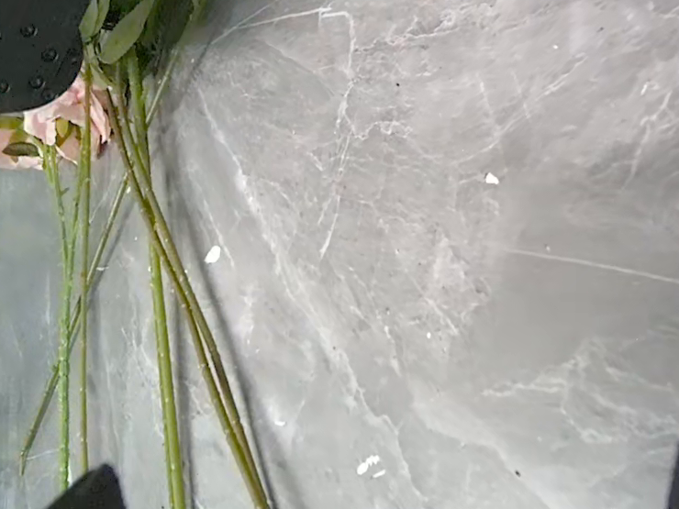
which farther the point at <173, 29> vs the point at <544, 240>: the point at <173, 29>
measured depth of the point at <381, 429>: 0.251 m
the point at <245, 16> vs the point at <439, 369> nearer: the point at <439, 369>
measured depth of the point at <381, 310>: 0.260 m
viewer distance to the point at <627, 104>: 0.198 m
